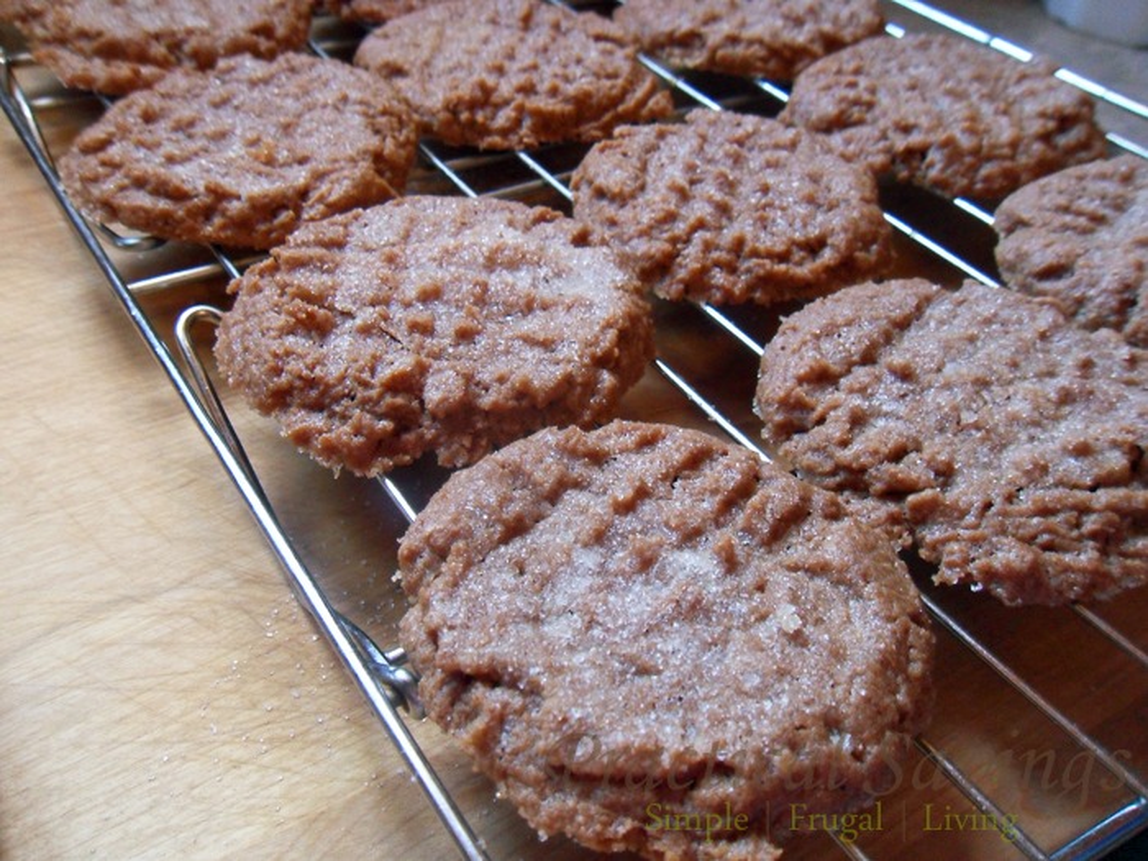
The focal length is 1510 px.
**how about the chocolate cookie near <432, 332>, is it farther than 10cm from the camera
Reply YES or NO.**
YES.

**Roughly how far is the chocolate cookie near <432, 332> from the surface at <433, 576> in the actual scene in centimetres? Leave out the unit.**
4.6

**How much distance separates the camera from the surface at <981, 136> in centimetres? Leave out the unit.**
28.7

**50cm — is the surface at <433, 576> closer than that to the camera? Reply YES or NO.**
YES.

